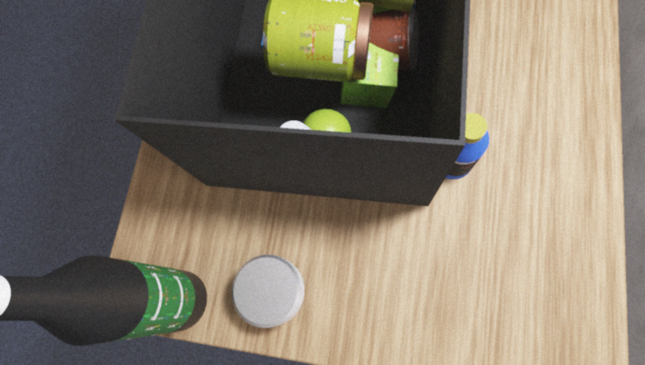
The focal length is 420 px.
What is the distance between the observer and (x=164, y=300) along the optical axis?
42.9 centimetres

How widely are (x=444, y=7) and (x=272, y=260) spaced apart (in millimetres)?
374

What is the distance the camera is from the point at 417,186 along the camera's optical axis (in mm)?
461

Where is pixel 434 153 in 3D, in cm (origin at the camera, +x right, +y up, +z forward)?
(9.5, 2.5, 35.7)

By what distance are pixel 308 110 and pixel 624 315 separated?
0.459 metres

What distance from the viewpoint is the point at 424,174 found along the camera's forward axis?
1.368ft

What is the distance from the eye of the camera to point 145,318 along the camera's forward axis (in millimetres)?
399

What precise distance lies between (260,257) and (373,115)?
24.4cm

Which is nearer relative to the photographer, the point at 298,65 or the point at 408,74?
the point at 298,65

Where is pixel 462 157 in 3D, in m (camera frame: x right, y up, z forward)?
(0.156, 0.028, 0.472)

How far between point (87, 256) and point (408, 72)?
0.453 meters

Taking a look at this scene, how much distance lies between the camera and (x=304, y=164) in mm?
433

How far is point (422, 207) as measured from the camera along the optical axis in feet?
1.784

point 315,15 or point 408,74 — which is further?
point 408,74

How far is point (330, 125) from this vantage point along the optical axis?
51.1cm

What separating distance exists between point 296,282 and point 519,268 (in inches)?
10.59

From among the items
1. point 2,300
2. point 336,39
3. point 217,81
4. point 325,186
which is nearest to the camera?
point 2,300

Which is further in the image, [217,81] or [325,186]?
[217,81]

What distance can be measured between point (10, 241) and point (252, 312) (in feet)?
4.770

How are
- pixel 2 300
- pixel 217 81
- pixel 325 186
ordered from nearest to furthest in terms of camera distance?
1. pixel 2 300
2. pixel 325 186
3. pixel 217 81

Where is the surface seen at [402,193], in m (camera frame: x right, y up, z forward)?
(0.094, -0.013, 0.497)

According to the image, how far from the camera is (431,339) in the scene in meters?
0.500

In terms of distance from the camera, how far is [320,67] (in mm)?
452
